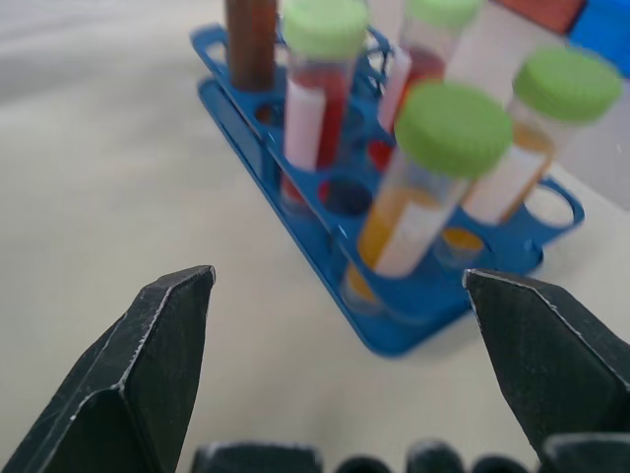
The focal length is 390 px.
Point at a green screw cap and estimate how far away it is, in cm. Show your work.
Location: (320, 29)
Opposite edges: (283, 30), (365, 30)
Apparent span = 365 - 283 = 82 px
Actual span ≈ 3.1 cm
Depth = focal length × actual span / apparent span = 390 × 3.1 / 82 = 14.7 cm
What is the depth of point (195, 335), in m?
0.084
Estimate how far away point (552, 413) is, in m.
0.070
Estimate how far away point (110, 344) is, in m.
0.061
